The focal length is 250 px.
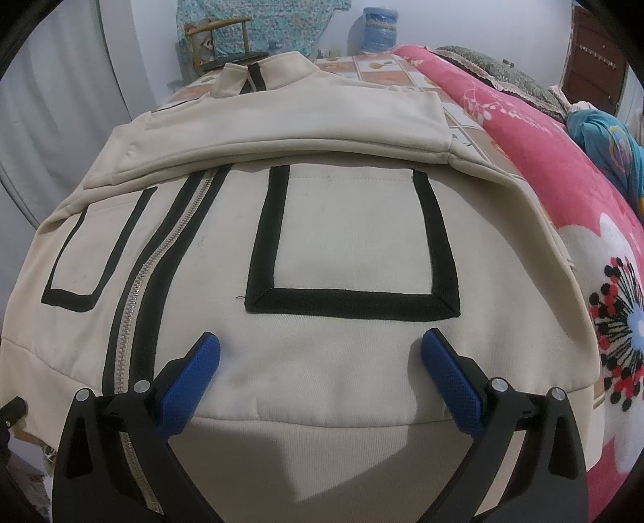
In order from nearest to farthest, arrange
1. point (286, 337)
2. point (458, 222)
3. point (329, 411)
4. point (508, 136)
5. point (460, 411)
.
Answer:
1. point (460, 411)
2. point (329, 411)
3. point (286, 337)
4. point (458, 222)
5. point (508, 136)

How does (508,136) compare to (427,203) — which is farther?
(508,136)

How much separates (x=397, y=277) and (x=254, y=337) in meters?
0.079

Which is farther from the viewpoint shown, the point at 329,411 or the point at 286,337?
the point at 286,337

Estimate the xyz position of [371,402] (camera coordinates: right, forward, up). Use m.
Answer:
(0.022, 0.092, -0.058)

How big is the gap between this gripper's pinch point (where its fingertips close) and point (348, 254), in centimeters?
4.6

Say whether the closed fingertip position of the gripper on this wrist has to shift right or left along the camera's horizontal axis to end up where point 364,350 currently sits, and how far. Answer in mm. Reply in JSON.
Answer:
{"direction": "right", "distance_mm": 19}

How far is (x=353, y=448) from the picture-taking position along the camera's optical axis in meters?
0.084

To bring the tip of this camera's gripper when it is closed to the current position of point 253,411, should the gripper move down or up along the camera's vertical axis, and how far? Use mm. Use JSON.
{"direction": "down", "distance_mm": 26}

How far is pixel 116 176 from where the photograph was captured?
186 millimetres

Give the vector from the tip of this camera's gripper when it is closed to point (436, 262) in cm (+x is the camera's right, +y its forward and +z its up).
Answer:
(6.6, 0.2, 3.8)

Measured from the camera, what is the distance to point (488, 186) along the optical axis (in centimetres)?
15.5

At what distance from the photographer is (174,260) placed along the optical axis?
12.8 centimetres

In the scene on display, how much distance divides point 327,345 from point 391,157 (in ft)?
0.523

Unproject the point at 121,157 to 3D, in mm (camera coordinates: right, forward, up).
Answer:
(-234, 203, 130)

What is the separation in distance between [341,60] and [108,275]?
25.18 inches

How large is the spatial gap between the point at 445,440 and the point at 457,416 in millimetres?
28

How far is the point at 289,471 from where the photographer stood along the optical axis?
0.079 meters

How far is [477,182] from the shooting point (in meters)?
0.164

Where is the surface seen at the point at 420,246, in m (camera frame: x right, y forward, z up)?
(0.060, 0.139, 0.012)

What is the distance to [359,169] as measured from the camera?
0.587 ft

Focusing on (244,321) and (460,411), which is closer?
(460,411)

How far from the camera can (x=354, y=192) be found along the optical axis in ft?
0.543

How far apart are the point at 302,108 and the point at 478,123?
24.5 centimetres

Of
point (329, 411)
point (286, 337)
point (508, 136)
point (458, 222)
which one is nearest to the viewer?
point (329, 411)

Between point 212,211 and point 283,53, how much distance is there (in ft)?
1.018

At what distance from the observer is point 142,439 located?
40 millimetres
